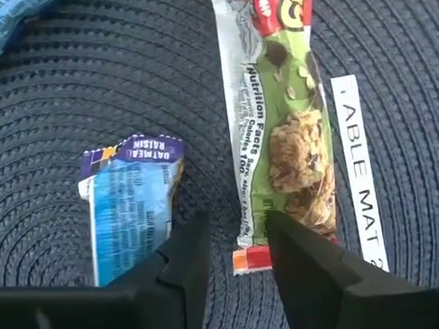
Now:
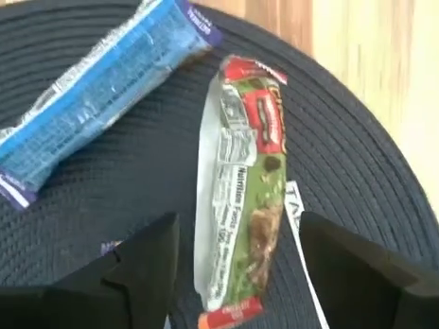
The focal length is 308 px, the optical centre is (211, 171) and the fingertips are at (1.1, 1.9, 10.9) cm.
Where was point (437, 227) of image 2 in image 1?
out of view
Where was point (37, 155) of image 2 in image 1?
out of view
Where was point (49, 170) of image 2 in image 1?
[6, 31]
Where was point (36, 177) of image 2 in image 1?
out of view
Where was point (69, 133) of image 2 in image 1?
out of view
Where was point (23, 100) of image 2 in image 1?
out of view
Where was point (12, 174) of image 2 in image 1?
out of view
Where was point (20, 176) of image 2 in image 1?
out of view
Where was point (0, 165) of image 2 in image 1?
out of view
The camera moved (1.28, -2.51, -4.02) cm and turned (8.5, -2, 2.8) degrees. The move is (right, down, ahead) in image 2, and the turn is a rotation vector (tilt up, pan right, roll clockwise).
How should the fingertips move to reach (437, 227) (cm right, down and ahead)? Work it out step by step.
Match in image 1: out of view, so can't triangulate
Depth ≈ 15.2 cm
Right of the camera ≈ 11.3 cm
Down from the camera ≈ 2.8 cm
Offset = (right, down, depth) − fingertips = (11.3, 2.8, 15.2) − (1.1, 1.9, 10.9) = (10.2, 0.9, 4.3) cm
Would closing now pinch that exact spot? no
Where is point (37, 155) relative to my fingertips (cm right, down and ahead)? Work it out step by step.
Match in image 1: out of view, so can't triangulate
Depth ≈ 14.0 cm
Right of the camera = (x − centre x) × depth / focal length = (37 − 211) × 14.0 / 308 = -7.9 cm
Down from the camera = (y − centre y) × depth / focal length = (155 − 171) × 14.0 / 308 = -0.7 cm
Offset = (right, down, depth) − fingertips = (-7.9, -0.7, 14.0) − (1.1, 1.9, 10.9) = (-9.0, -2.6, 3.1) cm
Would closing now pinch that exact spot? no
